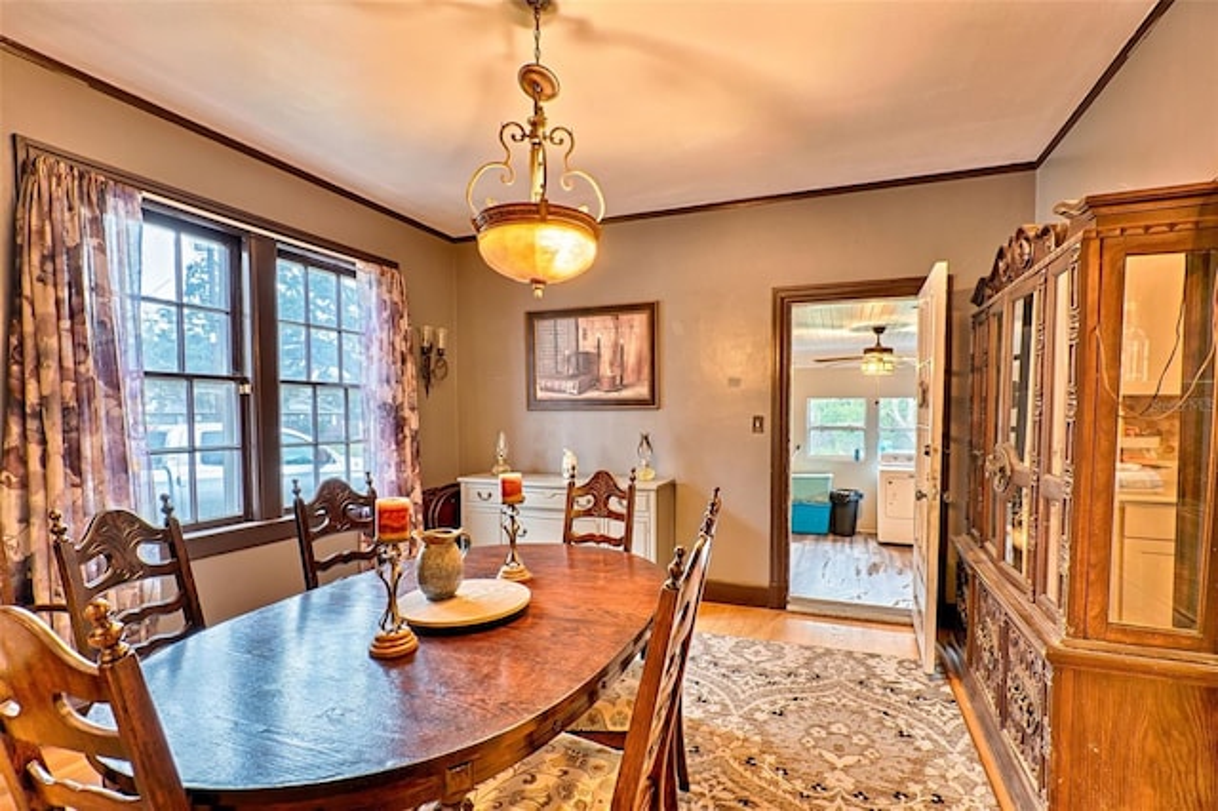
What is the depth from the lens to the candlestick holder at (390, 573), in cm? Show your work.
Edge pixels: (393, 541), (393, 660)
True size across the view ~ 29.5 cm
Size in the image = 660 - 541 = 119 px
Focal length ~ 560 px
Distance = focal length * true size / size in the image = 560 * 29.5 / 119 = 138.8 cm
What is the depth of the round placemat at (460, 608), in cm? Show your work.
Edge pixels: (400, 617), (530, 591)
True size across the view ~ 38.3 cm
Size in the image = sqrt((530 - 400)**2 + (617 - 591)**2) = 133 px
Distance = focal length * true size / size in the image = 560 * 38.3 / 133 = 161.3 cm
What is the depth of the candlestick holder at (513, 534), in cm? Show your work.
Edge pixels: (514, 503), (514, 581)
True size across the view ~ 27.8 cm
Size in the image = 581 - 503 = 78 px
Distance = focal length * true size / size in the image = 560 * 27.8 / 78 = 199.6 cm
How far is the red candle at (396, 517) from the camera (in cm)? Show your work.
Edge pixels: (393, 496), (393, 542)
True size across the view ~ 11.6 cm
Size in the image = 542 - 496 = 46 px
Distance = focal length * true size / size in the image = 560 * 11.6 / 46 = 141.2 cm
